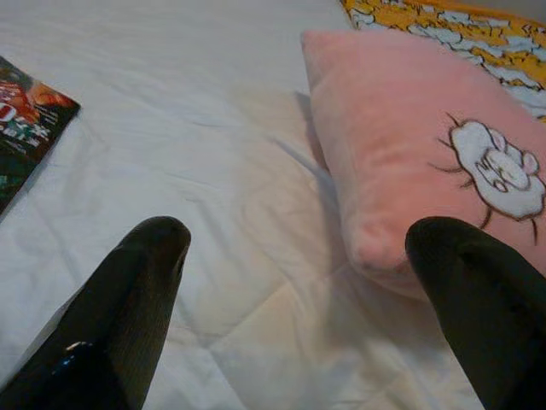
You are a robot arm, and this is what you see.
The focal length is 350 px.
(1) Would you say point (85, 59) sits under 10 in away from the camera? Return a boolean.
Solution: false
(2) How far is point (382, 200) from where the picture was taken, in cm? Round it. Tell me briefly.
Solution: Relative to the camera, point (382, 200) sits at a depth of 22 cm.
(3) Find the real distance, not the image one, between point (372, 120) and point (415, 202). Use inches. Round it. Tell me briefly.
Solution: Measured point to point, point (372, 120) and point (415, 202) are 4 in apart.
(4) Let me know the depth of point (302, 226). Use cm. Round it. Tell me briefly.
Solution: The depth of point (302, 226) is 34 cm.
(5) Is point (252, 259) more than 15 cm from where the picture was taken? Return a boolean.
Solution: true
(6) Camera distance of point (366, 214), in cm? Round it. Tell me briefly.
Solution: Point (366, 214) lies at roughly 22 cm from the camera.
